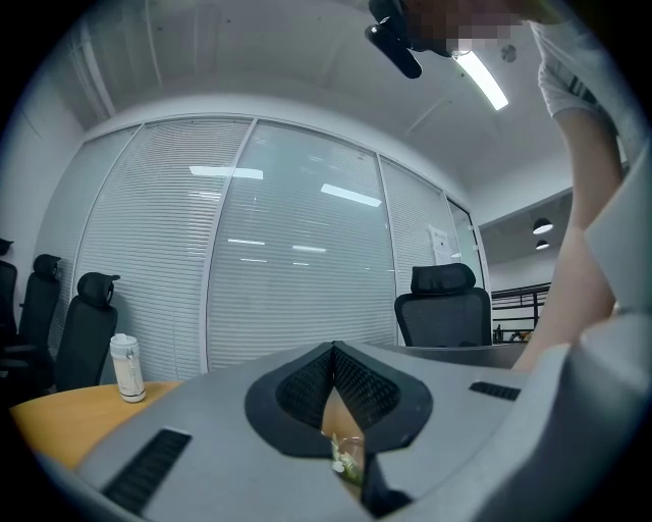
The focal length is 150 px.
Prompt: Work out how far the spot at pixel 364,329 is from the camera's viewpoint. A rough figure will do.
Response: 83 centimeters.

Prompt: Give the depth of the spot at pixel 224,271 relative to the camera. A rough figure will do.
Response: 64 centimeters.

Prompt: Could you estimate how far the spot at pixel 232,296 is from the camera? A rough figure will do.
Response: 64 centimeters.

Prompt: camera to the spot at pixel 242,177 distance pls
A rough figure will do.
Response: 76 centimeters.

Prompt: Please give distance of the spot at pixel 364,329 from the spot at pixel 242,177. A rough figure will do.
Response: 113 centimeters.

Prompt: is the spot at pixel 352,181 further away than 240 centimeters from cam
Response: No.

